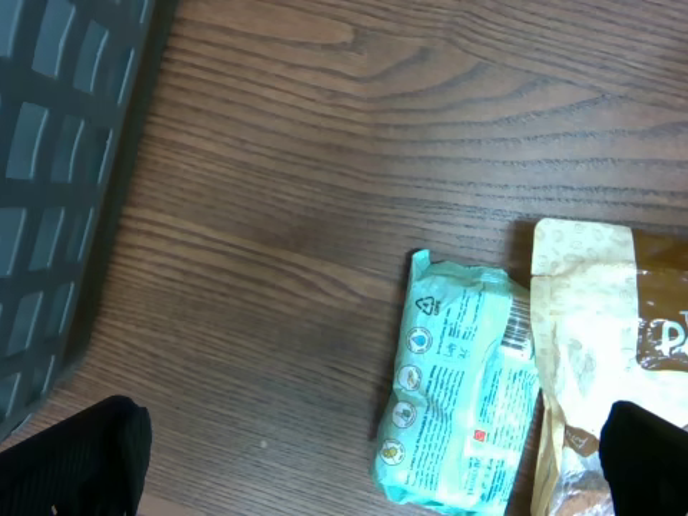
Please say whether the tan Pantree snack bag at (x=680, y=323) lies to the right of the robot's hand.
[a] No [b] Yes
[b]
State whether the teal packet appears left or right of the gripper.
[a] right [b] left
[a]
Tell me the sideways distance I'd have to cover to line up with the barcode at (x=515, y=338).
[a] 7.2 cm to the left [b] 7.2 cm to the right
[b]
how far till the fingertips are even with the teal packet
[a] 21.5 cm [b] 9.8 cm
[b]
From the fingertips, how far forward (along the gripper axis) is the tan Pantree snack bag?
[a] 9.1 cm [b] 4.2 cm
[a]
In the direction the gripper is pointing, how far off is the barcode at (x=515, y=338)?
[a] 6.0 cm [b] 11.6 cm
[b]
